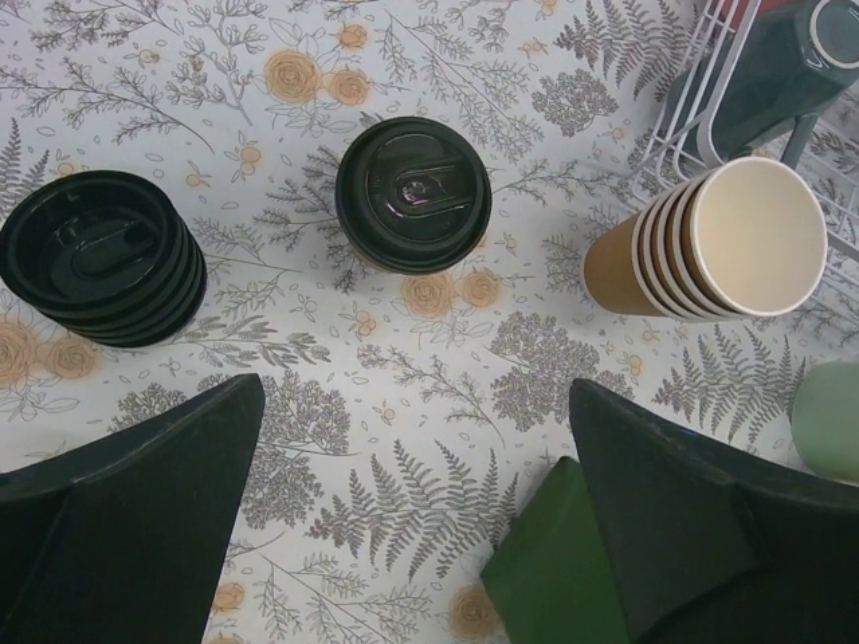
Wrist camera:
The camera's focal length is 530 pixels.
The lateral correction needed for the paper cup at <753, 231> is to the right.
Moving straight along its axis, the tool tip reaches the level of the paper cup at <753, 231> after 14 cm.
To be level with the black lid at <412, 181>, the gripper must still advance 16 cm.
